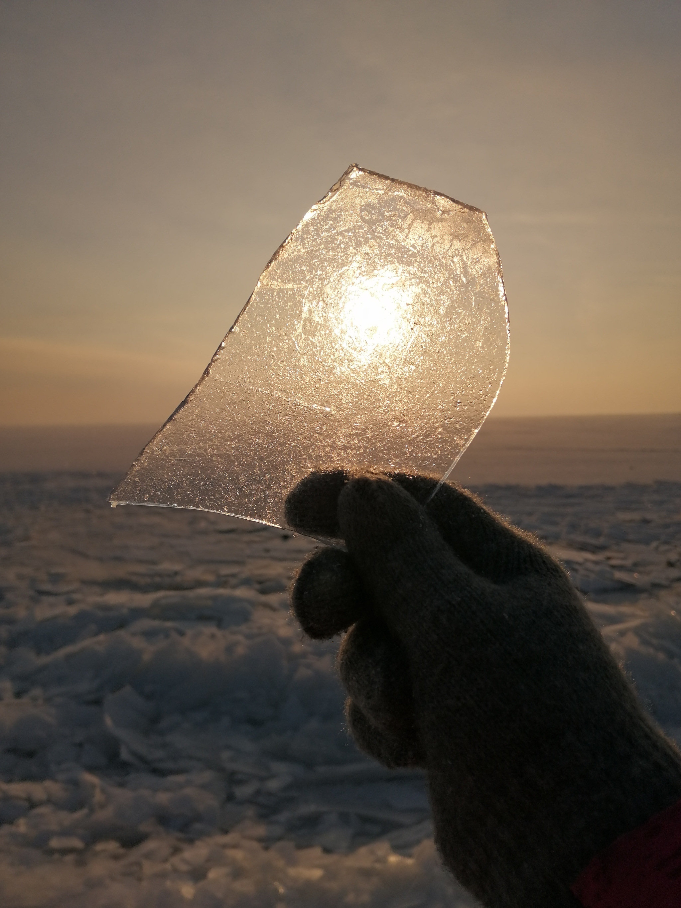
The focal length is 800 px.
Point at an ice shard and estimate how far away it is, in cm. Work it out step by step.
Location: (341, 356)
Edges: (112, 503), (488, 228)
Size in the image = sqrt((488 - 112)^2 + (503 - 228)^2) = 466 px
True size ≈ 16.5 cm
Depth = focal length * true size / size in the image = 800 * 16.5 / 466 = 28.3 cm
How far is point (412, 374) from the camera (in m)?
0.280
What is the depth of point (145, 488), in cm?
29.6
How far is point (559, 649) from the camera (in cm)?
22.7
